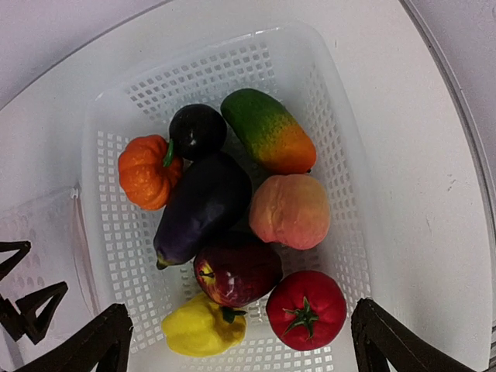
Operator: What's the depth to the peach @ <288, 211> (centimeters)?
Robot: 21.9 cm
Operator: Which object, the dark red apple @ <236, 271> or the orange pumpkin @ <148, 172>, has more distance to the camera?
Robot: The orange pumpkin
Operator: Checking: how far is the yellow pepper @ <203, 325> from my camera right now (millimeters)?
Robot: 232 mm
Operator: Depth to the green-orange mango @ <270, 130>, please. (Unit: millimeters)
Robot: 254 mm
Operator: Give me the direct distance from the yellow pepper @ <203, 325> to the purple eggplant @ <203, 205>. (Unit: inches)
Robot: 4.6 in
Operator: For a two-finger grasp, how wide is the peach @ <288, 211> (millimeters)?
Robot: 73 mm
